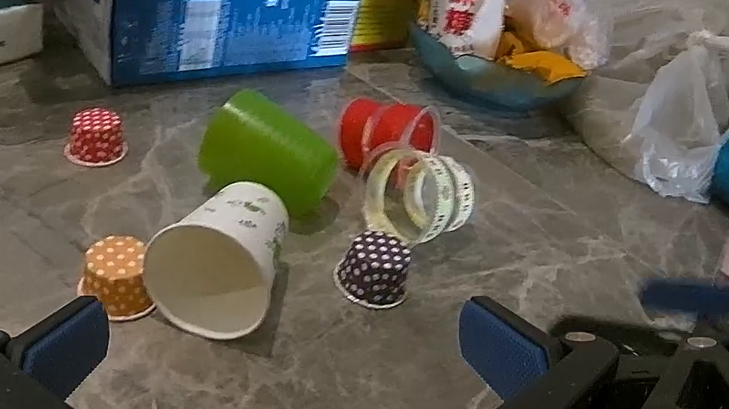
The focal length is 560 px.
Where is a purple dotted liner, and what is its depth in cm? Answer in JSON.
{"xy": [375, 269], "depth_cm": 33.9}
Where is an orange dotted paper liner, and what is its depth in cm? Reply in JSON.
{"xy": [116, 276], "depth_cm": 29.3}
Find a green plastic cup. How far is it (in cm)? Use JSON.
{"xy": [268, 153], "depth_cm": 38.8}
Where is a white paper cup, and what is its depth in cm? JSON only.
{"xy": [220, 258], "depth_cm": 28.2}
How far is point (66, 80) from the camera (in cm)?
54.8
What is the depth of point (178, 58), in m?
0.568
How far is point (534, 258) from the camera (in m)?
0.421
